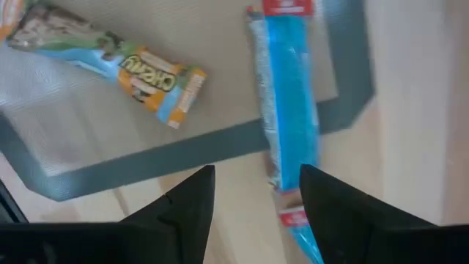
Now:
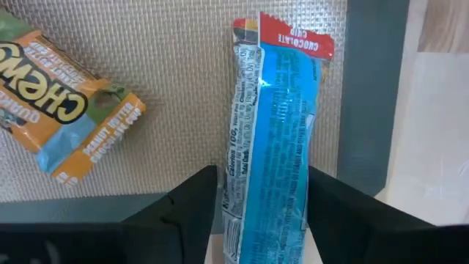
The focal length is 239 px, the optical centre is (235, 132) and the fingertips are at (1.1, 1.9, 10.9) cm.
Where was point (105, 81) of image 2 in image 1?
[182, 64]
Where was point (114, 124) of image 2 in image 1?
[191, 88]
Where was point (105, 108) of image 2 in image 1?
[185, 79]
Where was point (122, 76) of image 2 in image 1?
[190, 59]
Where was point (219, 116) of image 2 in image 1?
[250, 71]
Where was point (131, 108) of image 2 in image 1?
[199, 76]
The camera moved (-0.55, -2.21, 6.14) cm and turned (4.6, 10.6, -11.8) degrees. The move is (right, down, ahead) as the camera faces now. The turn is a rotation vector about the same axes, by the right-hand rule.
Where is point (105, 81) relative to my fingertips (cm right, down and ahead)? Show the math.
In image 1: (182, 64)
Lens distortion: small
With the camera's turn undone = (182, 64) rotated by (-4.6, -10.6, 11.8) degrees = (149, 67)
Disparity in x = 149 − 105 = 44 px
Pixels from centre = 149 − 235 = -86 px
Depth = (focal length × move right − pixels from centre × move ahead) ÷ disparity = (239 × (-0.55) − (-86) × 6.14) ÷ 44 = (-131.45 − (-528.04)) ÷ 44 = 396.59 ÷ 44 = 9.0 cm
Right of the camera = (x − centre x) × depth ÷ focal length = (105 − 235) × 9.0 ÷ 239 = -4.9 cm
Down from the camera = (y − centre y) × depth ÷ focal length = (81 − 132) × 9.0 ÷ 239 = -1.9 cm
Offset = (right, down, depth) − fingertips = (-4.9, -1.9, 9.0) − (1.1, 1.9, 10.9) = (-6.0, -3.8, -1.9) cm
Would the fingertips close on that exact spot? no
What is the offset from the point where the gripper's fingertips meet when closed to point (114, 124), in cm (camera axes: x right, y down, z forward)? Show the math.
In image 1: (191, 88)
Lens distortion: small
With the camera's turn undone = (191, 88) rotated by (-4.6, -10.6, 11.8) degrees = (153, 93)
Disparity in x = 153 − 114 = 39 px
Pixels from centre = 153 − 235 = -82 px
Depth = (focal length × move right − pixels from centre × move ahead) ÷ disparity = (239 × (-0.55) − (-82) × 6.14) ÷ 39 = (-131.45 − (-503.48)) ÷ 39 = 372.03 ÷ 39 = 9.5 cm
Right of the camera = (x − centre x) × depth ÷ focal length = (114 − 235) × 9.5 ÷ 239 = -4.8 cm
Down from the camera = (y − centre y) × depth ÷ focal length = (124 − 132) × 9.5 ÷ 239 = -0.3 cm
Offset = (right, down, depth) − fingertips = (-4.8, -0.3, 9.5) − (1.1, 1.9, 10.9) = (-5.9, -2.2, -1.4) cm
Would the fingertips close on that exact spot? no
